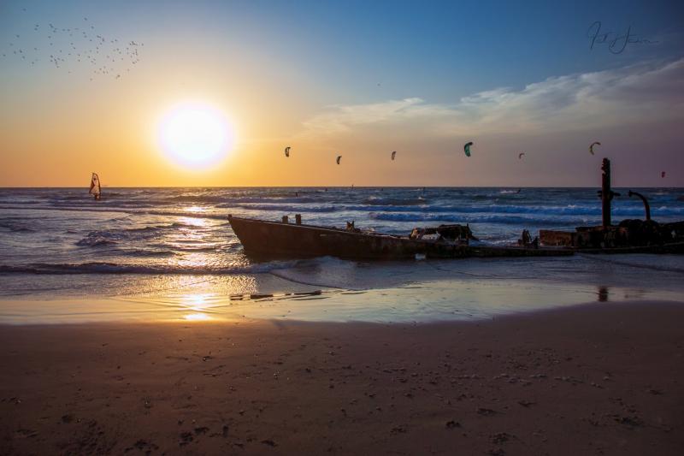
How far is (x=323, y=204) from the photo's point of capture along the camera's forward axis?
51531 mm

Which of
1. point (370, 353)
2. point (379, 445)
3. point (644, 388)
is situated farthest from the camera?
point (370, 353)

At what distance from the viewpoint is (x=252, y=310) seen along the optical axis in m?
5.99

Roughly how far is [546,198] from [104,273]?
55801 mm

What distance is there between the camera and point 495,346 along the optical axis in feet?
13.8

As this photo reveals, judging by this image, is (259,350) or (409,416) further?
(259,350)

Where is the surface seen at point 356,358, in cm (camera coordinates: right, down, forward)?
(11, 105, 386)

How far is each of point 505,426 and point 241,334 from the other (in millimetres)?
2660

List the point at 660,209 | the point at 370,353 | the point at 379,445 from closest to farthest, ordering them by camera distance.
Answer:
the point at 379,445, the point at 370,353, the point at 660,209

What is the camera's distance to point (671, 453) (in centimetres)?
245

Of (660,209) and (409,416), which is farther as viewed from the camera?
(660,209)

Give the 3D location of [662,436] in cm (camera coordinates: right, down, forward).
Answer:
(173, 113, 260)

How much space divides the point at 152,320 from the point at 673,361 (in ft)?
16.5

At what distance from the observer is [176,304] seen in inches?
258

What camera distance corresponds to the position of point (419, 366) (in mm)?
3676

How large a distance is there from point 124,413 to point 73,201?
56.0 metres

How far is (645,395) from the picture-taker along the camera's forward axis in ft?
10.3

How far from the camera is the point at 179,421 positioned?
2752 millimetres

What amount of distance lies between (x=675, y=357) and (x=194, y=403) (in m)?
3.80

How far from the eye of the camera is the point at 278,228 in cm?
1252

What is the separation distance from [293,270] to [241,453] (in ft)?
26.0

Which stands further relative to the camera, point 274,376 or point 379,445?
point 274,376

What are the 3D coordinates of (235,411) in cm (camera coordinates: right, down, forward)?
(-63, 109, 287)
